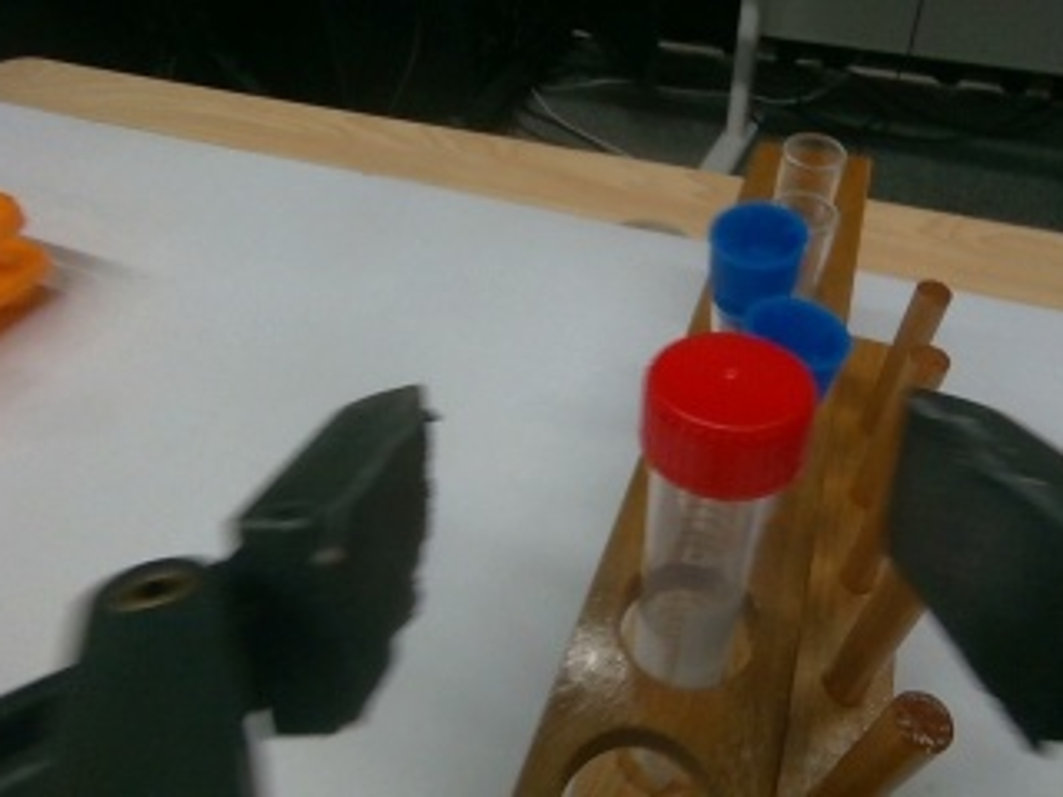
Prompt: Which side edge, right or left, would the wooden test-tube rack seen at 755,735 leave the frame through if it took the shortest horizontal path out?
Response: Right.

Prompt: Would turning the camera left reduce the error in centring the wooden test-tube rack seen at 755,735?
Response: No.

